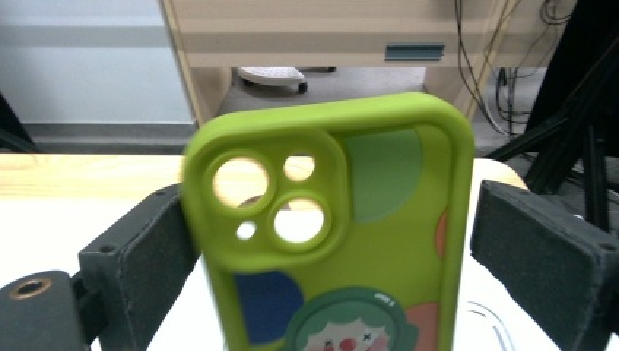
Tell me the distance from the camera to the spot at 266,242. Answer in centimetres. No need to be exact. 8 cm.
What distance separates the spot at 59,141 from the camera in centimetres? No need to be exact. 148 cm.
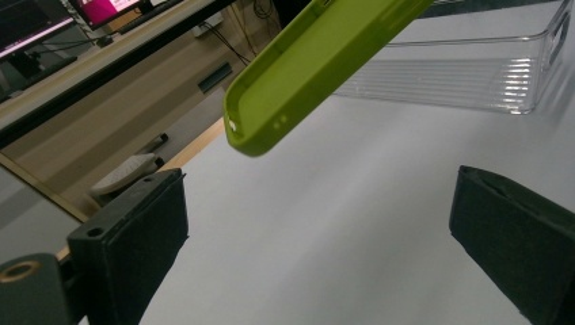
Tell me the distance from the camera to the spot at 79,145. Answer in centimetres. No need to be exact. 123 cm.
What distance separates the spot at 539,20 from the camera in centimetres? No need to be exact. 35 cm.
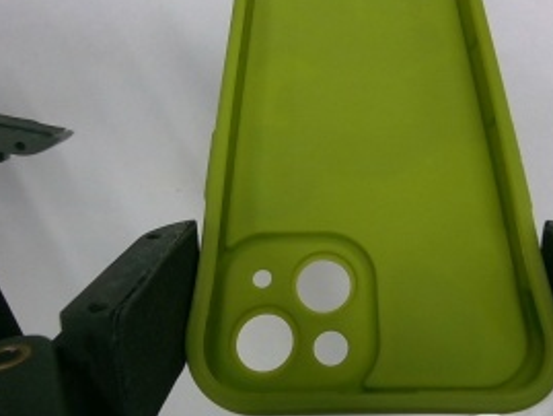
Tell me the distance from the camera to the spot at 280,396. Answer in centimetres. No need to be exact. 8 cm.
What distance separates the spot at 153,301 from the camera in centimetres? No need to be exact. 7 cm.
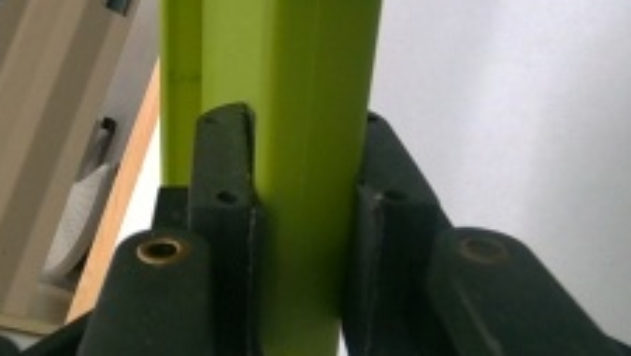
Tell me the distance from the camera to the spot at 18,326. Answer in centimetres. No need to be exact. 138 cm.
What distance separates the spot at 542,82 from the camera in centimetres? No need to be exact. 22 cm.
